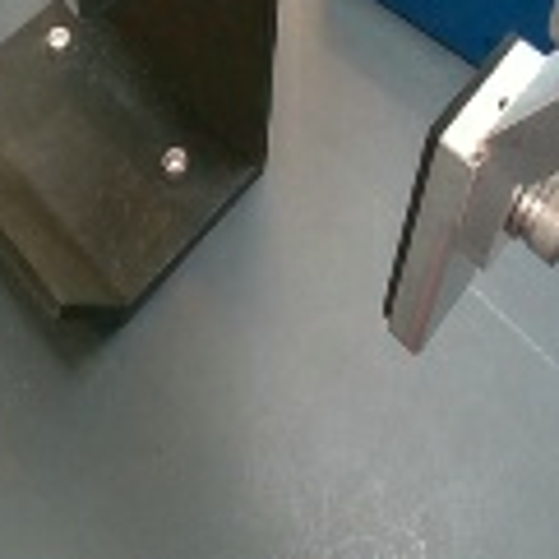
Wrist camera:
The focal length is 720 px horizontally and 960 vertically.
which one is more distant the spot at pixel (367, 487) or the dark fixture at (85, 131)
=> dark fixture at (85, 131)
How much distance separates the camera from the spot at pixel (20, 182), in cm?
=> 27.9
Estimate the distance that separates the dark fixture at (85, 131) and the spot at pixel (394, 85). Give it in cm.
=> 13.9
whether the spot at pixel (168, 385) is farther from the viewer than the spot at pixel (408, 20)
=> no
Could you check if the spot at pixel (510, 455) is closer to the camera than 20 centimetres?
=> no
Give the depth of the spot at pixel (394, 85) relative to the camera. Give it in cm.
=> 33.1
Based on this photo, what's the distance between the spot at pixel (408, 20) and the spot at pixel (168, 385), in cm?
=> 18.1
